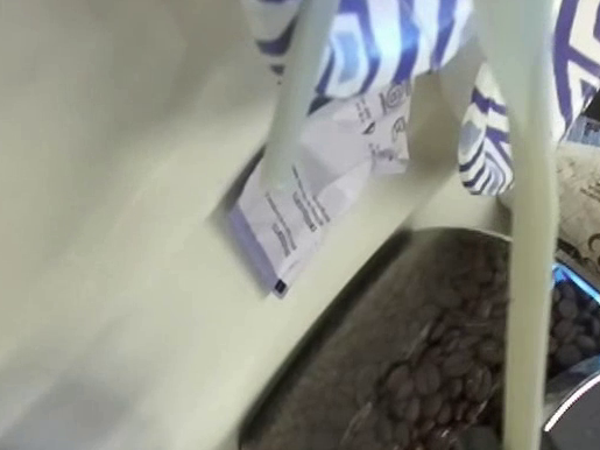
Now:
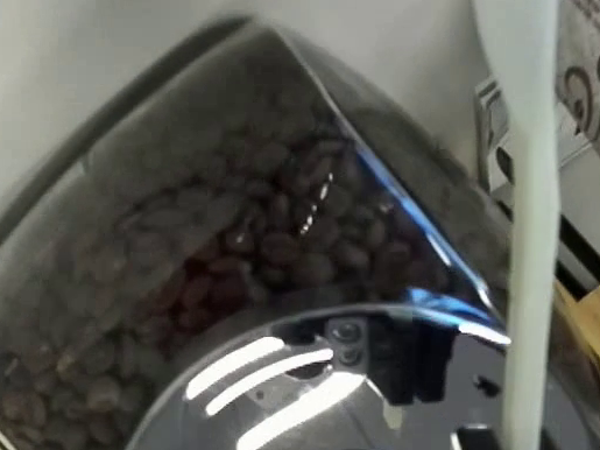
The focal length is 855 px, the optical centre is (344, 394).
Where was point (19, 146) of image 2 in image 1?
[293, 331]
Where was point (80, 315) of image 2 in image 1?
[417, 419]
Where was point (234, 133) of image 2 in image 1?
[484, 284]
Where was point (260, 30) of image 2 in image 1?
[448, 229]
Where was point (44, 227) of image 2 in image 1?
[340, 378]
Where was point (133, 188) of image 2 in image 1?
[419, 332]
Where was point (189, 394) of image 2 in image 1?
hidden
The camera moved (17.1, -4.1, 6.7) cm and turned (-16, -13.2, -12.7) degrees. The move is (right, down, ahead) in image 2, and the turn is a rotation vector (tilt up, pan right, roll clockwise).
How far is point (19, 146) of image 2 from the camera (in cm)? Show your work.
Match in image 1: (293, 331)
Lens distortion: small
Corrected for the turn = (293, 331) rotated by (16, 13.2, 12.7) degrees = (539, 89)
Parallax in x = 539 - 19 = 520 px
Pixels from centre = 539 - 344 = 195 px
Depth = (focal length * move right - pixels from centre * move ahead) / parallax = (855 * 17.1 - 195 * 6.7) / 520 = (14620.5 - 1306.5) / 520 = 13314 / 520 = 25.6 cm
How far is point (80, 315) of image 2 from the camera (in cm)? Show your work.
Match in image 1: (417, 419)
Lens distortion: small
Corrected for the turn = (417, 419) rotated by (16, 13.2, 12.7) degrees = (648, 212)
Parallax in x = 648 - 80 = 568 px
Pixels from centre = 648 - 344 = 304 px
Depth = (focal length * move right - pixels from centre * move ahead) / parallax = (855 * 17.1 - 304 * 6.7) / 568 = (14620.5 - 2036.8) / 568 = 12583.7 / 568 = 22.2 cm
